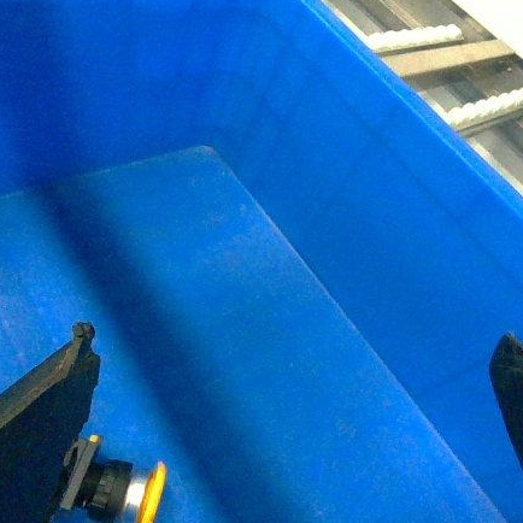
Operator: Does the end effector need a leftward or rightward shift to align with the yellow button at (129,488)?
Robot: Left
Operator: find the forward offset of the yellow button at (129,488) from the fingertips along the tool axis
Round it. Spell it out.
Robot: Six centimetres
